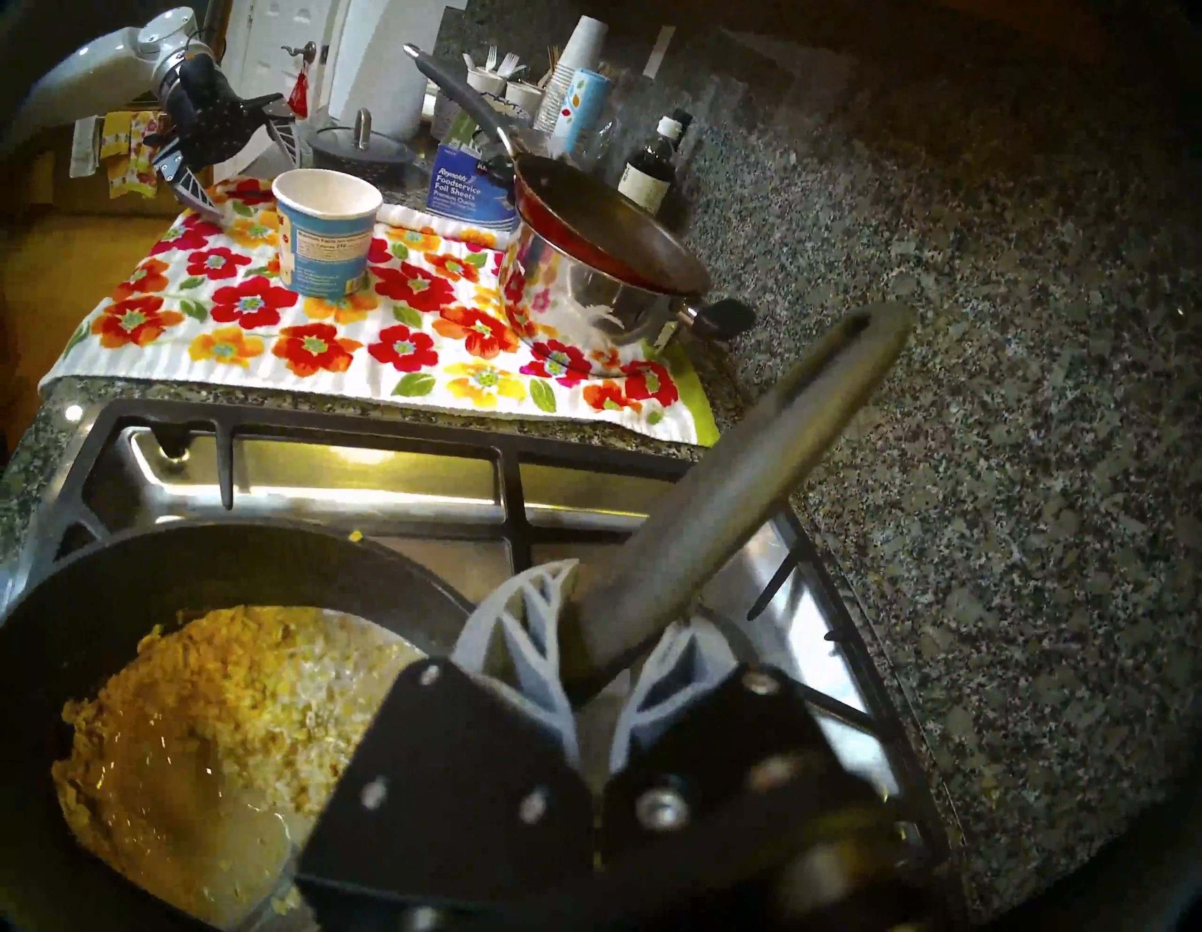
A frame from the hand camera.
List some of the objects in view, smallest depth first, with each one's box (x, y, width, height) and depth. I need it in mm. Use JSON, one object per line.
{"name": "gas stove", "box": [0, 399, 948, 466], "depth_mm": 276}
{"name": "blue paper cup", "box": [272, 169, 110, 130], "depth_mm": 311}
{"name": "stainless steel pot", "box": [500, 224, 255, 152], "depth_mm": 389}
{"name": "floral towel", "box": [39, 179, 678, 266], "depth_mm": 392}
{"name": "blue cardboard box", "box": [427, 143, 90, 87], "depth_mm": 511}
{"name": "white paper towel roll", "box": [330, 0, 136, 140], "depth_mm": 579}
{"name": "dark glass bottle", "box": [618, 116, 64, 99], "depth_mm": 605}
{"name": "blue paper cup", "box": [552, 68, 59, 84], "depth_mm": 731}
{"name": "white cup stack", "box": [534, 16, 74, 116], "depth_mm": 799}

